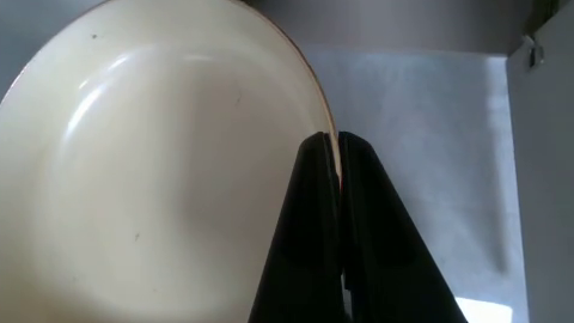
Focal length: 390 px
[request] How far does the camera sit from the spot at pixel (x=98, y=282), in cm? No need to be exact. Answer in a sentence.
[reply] The range from the camera to the spot at pixel (x=98, y=282) is 18 cm.
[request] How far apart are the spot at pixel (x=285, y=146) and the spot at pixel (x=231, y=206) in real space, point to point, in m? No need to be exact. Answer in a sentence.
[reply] distance from the spot at pixel (x=285, y=146) to the spot at pixel (x=231, y=206) is roughly 0.04 m
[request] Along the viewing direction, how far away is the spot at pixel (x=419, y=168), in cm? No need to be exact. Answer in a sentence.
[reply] The estimated depth of the spot at pixel (x=419, y=168) from the camera is 66 cm.
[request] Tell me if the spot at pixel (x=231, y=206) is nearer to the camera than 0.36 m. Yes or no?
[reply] yes
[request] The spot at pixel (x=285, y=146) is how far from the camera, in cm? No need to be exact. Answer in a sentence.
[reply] The spot at pixel (x=285, y=146) appears at a camera distance of 16 cm.
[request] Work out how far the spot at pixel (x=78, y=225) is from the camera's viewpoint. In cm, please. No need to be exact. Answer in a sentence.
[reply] The spot at pixel (x=78, y=225) has a depth from the camera of 18 cm.
